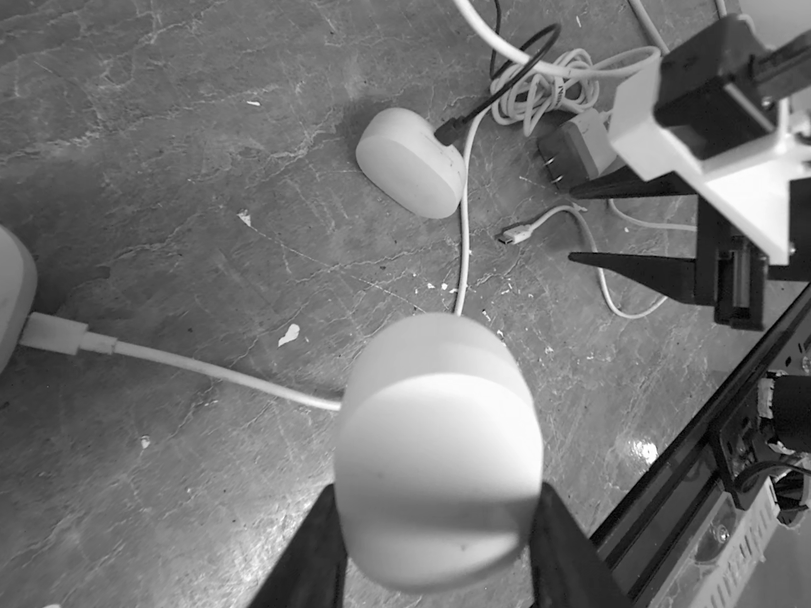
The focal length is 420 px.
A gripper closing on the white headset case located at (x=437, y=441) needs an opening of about 39 mm.
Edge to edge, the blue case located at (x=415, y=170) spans 38 mm.
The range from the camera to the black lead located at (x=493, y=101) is 259 mm.
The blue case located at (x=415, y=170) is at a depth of 205 mm.
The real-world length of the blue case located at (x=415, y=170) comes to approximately 57 mm.
